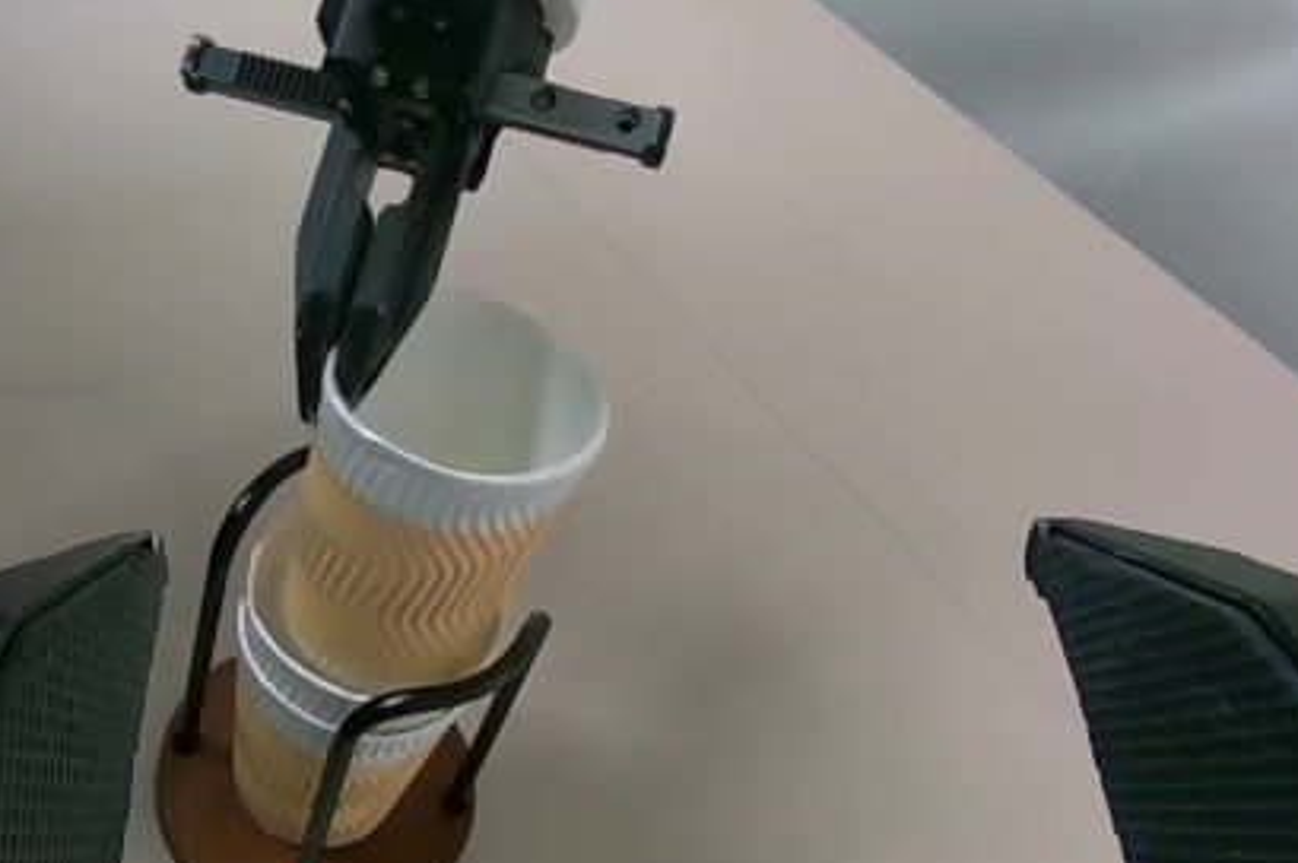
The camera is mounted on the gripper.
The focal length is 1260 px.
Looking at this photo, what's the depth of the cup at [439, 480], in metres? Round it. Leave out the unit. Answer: 0.27
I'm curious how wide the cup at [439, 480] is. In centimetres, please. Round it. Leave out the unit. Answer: 6
